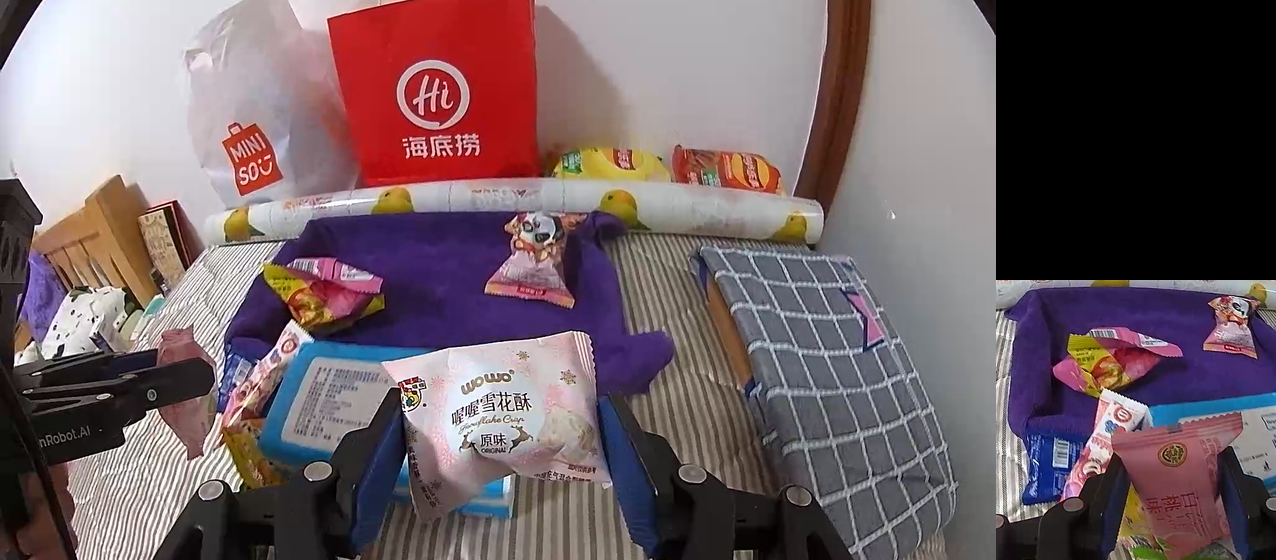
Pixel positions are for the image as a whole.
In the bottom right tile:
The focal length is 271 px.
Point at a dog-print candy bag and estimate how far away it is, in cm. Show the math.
Location: (1231, 330)
Edge pixels: (1230, 353), (1237, 297)
Apparent size = √((1237 − 1230)² + (353 − 297)²) = 56 px
Real size ≈ 7.8 cm
Depth = focal length × real size / apparent size = 271 × 7.8 / 56 = 37.7 cm
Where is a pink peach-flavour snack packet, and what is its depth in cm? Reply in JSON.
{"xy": [1183, 484], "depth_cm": 10.6}
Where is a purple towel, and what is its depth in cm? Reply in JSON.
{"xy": [1160, 326], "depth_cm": 36.6}
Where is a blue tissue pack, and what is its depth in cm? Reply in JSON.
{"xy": [1270, 440], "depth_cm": 21.4}
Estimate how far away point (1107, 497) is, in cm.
8.0
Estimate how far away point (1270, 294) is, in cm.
44.7
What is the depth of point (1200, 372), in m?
0.33
